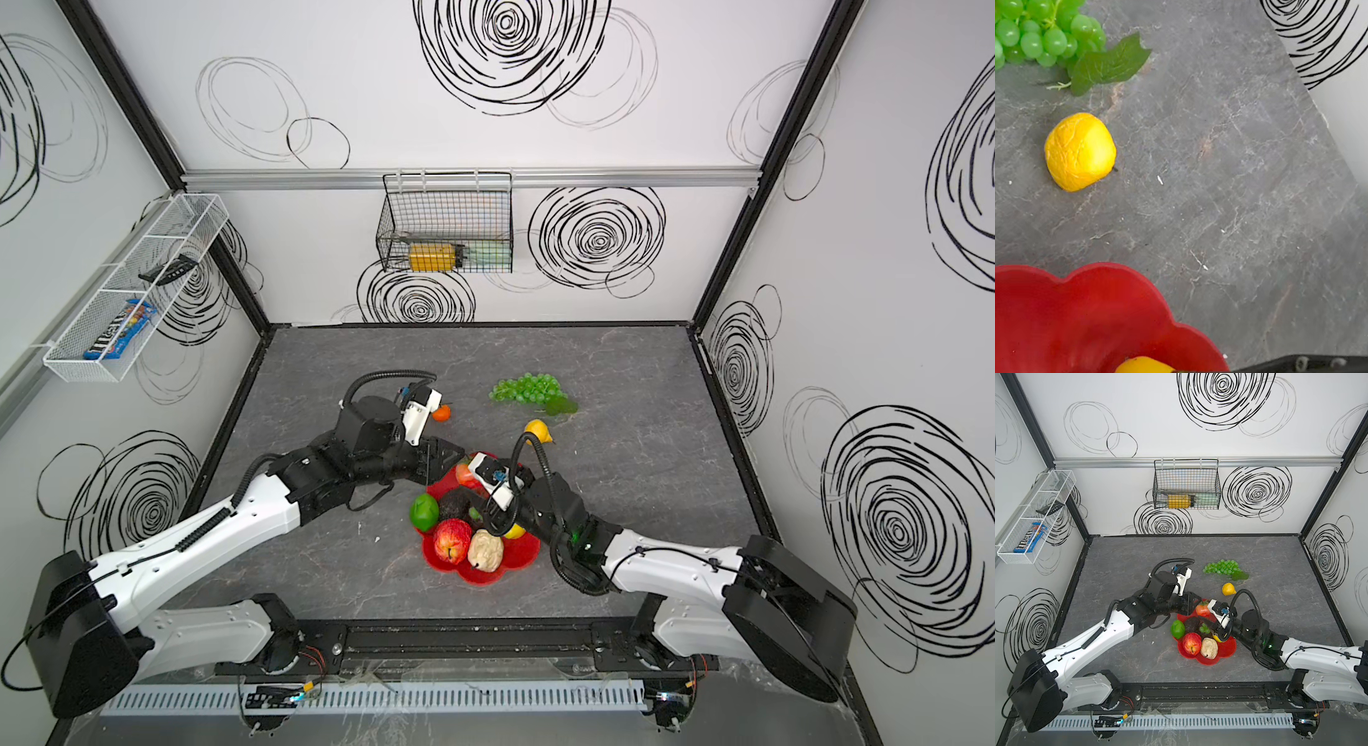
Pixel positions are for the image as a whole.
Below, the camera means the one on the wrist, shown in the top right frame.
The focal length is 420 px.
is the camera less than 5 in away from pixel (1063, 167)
no

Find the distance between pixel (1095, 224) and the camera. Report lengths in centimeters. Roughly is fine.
Maybe 34 cm.

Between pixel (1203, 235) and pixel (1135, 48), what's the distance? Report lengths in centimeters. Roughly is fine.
Roughly 17 cm.

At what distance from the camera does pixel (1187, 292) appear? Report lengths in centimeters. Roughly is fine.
Somewhere near 37 cm.

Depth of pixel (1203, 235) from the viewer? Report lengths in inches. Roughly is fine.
Roughly 16 in from the viewpoint.

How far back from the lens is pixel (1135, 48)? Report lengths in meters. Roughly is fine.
Somewhere near 0.36 m.

